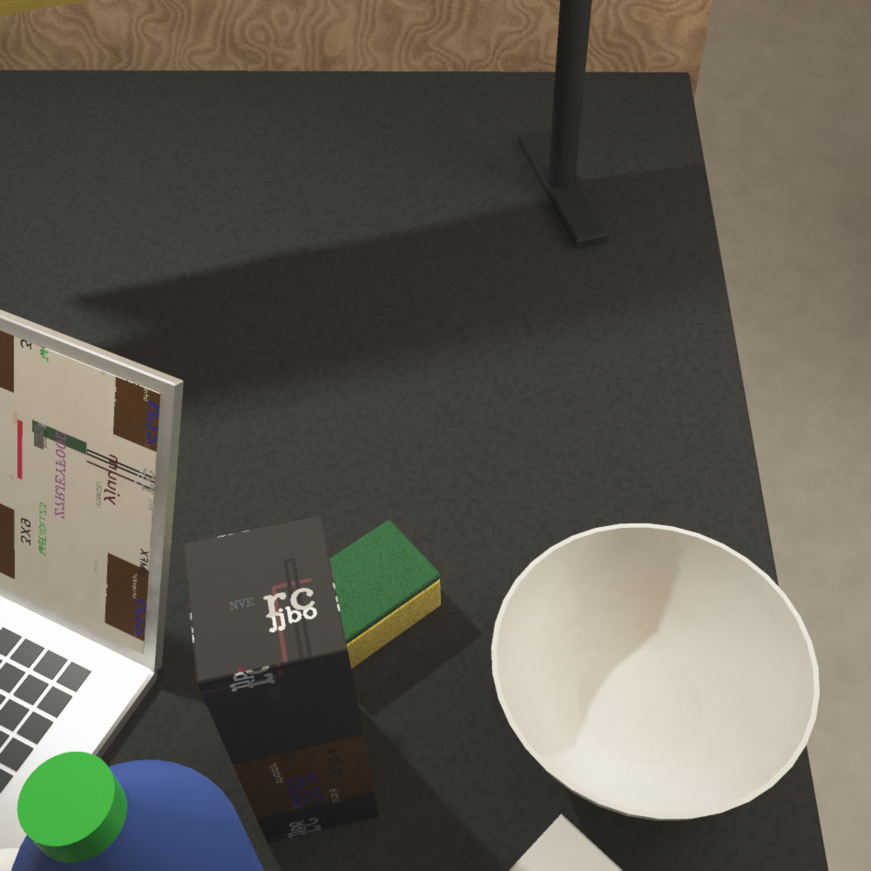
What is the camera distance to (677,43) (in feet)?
3.573

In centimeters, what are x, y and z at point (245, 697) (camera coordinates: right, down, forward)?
(-8.6, 11.9, 49.2)

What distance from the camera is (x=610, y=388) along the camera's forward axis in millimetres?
849

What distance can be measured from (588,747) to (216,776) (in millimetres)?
227

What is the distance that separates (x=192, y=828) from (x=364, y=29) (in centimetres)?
89.7

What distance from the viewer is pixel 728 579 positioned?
0.683 metres

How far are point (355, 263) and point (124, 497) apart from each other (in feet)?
1.218

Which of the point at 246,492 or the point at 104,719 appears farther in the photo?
the point at 246,492

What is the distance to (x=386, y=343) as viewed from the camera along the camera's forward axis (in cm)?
88.5

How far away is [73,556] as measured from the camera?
0.685 m

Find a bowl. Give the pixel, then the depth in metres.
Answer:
[655, 671], 0.693 metres

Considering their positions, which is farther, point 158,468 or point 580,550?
point 580,550

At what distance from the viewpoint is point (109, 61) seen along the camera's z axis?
3.723ft

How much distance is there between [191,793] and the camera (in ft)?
1.306

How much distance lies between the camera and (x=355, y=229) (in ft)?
3.197

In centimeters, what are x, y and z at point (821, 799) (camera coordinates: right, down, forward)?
(53.5, 50.3, 150.3)

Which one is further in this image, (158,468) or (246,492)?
(246,492)

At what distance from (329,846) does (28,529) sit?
27.5 cm
